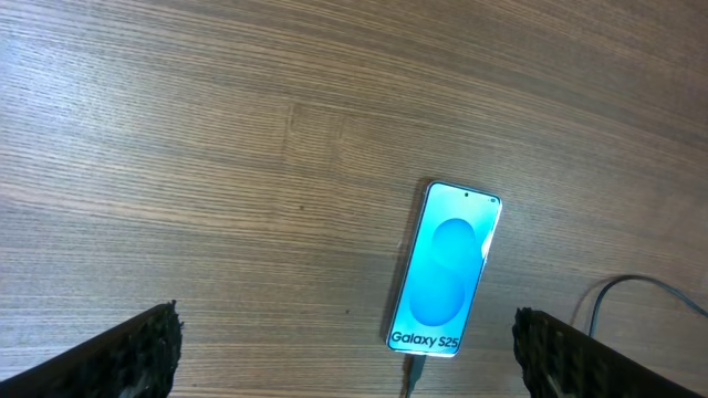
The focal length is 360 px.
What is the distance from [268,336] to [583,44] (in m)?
0.36

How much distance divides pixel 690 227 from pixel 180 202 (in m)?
0.50

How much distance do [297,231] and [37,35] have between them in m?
0.20

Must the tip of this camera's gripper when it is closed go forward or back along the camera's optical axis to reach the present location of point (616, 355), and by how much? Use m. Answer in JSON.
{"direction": "back", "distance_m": 0.026}

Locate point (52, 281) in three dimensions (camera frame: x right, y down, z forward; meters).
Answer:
(-0.198, 0.053, 0.232)

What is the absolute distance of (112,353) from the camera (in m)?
0.07

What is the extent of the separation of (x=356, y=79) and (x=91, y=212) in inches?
7.97

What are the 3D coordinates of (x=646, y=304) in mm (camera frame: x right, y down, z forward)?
(316, 113, 383)

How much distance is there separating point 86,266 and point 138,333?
8.17 inches

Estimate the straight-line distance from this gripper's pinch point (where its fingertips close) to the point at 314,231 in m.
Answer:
0.18

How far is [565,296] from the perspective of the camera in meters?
0.35

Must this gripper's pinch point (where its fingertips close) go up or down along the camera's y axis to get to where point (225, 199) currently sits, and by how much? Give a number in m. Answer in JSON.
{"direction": "up", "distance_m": 0.034}

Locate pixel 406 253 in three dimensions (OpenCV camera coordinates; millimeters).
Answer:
(43, 44, 297)

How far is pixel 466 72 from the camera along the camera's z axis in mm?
287

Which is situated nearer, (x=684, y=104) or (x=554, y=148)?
(x=554, y=148)

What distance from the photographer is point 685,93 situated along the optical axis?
1.156 feet

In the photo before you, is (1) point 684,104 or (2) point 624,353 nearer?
(1) point 684,104

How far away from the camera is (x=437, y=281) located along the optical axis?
0.30m

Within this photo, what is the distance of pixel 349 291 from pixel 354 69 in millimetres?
172

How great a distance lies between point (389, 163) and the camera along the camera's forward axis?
282 mm

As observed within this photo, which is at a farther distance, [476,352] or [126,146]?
[476,352]

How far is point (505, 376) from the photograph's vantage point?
34.6cm

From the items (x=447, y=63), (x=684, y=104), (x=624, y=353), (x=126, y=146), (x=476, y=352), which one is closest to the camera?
(x=126, y=146)

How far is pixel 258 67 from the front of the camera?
0.808 ft

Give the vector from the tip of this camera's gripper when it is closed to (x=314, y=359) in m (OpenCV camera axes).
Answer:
(-0.031, 0.096, 0.195)

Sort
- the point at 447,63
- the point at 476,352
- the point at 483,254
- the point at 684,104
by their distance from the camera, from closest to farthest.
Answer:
the point at 447,63 → the point at 483,254 → the point at 476,352 → the point at 684,104

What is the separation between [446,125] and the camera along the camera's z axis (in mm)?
289
